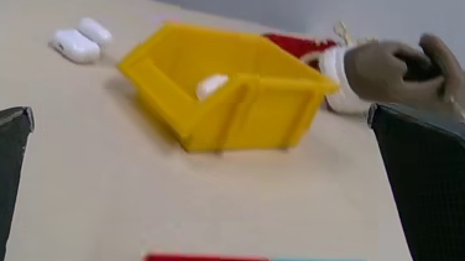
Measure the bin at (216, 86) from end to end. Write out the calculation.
Actual size ≈ 18.9 cm
Opposite edges: (148, 38), (297, 142)
Size in the image = √((297 - 148)² + (142 - 38)²) = 182 px
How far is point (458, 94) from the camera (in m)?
0.688
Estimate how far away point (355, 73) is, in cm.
66.3
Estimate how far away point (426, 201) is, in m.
0.079
